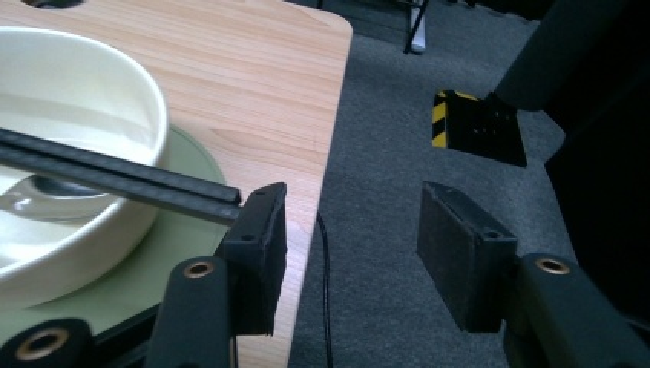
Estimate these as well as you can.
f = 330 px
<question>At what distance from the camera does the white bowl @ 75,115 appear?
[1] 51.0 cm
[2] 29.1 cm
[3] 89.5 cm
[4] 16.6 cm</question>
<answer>4</answer>
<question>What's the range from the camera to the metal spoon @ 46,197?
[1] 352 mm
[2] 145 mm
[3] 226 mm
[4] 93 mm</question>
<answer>2</answer>
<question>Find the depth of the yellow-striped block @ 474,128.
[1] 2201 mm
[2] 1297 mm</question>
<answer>2</answer>
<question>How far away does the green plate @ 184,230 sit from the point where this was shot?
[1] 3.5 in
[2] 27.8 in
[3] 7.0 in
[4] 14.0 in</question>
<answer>3</answer>
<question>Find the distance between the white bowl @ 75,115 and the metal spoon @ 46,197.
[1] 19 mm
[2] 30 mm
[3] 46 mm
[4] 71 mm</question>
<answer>3</answer>
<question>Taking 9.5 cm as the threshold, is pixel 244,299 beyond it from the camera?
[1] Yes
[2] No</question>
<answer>2</answer>
